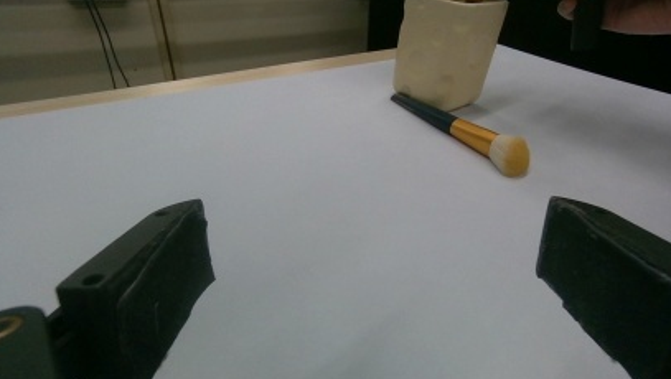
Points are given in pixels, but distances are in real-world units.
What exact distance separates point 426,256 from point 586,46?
0.298 m

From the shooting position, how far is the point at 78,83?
1.197 m

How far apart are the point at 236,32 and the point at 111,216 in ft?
4.601

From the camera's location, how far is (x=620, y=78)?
714mm

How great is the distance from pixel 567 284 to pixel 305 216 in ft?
0.566

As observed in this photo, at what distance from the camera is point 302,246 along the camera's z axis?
8.45 inches

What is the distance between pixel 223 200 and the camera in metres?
0.245

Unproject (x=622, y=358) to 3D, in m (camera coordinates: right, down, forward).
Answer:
(0.055, 0.032, 0.068)

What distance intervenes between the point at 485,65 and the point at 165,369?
0.377 meters

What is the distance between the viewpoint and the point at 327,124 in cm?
34.6

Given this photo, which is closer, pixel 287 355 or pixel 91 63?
pixel 287 355

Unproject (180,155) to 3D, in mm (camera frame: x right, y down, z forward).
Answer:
(-124, -27, 285)

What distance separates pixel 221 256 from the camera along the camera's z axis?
0.670 feet

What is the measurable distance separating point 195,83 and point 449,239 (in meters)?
0.379

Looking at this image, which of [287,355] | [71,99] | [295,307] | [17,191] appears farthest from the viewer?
[71,99]

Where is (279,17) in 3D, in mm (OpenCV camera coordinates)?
(-236, -726, 1499)

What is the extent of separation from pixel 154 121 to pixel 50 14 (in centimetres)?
111.5

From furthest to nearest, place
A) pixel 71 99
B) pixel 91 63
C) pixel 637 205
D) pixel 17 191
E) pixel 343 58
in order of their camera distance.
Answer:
pixel 91 63
pixel 343 58
pixel 71 99
pixel 637 205
pixel 17 191

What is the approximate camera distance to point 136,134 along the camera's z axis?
30.6 centimetres

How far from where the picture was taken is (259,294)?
7.29 inches

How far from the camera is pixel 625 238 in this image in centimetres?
6.9

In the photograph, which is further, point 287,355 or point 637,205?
point 637,205

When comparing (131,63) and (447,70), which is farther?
(131,63)
